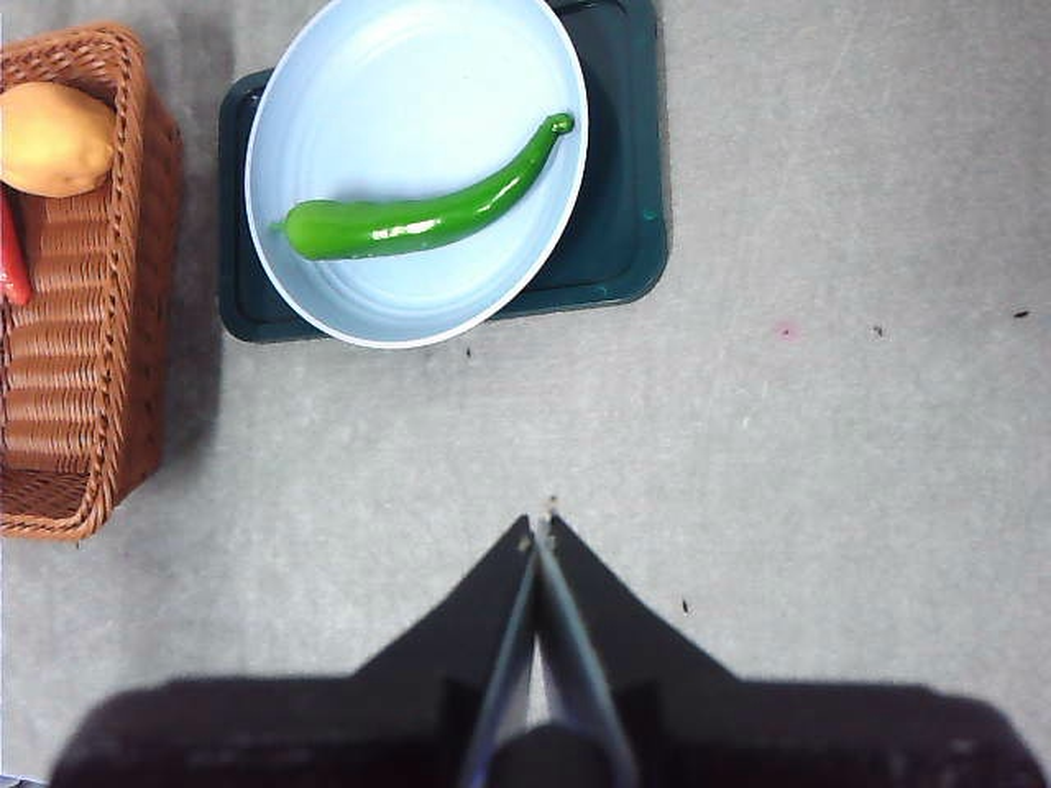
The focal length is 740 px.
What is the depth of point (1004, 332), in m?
0.303
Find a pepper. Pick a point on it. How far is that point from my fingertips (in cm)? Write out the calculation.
Where the fingertips would meet: pixel (537, 534), depth ≈ 13.4 cm
Pepper: pixel (426, 219), depth ≈ 36.7 cm
Ahead = object depth - fingertip depth = 36.7 - 13.4 = 23.3 cm
Right of the fingertips ≈ -5.6 cm
Down from the fingertips ≈ -11.2 cm
Total distance = sqrt(ahead^2 + right^2 + down^2) = sqrt(23.3^2 + (-5.6)^2 + (-11.2)^2) = 26.5 cm
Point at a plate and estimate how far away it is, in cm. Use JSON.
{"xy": [411, 84], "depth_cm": 40.3}
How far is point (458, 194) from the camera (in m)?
0.365
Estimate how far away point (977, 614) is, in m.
0.300
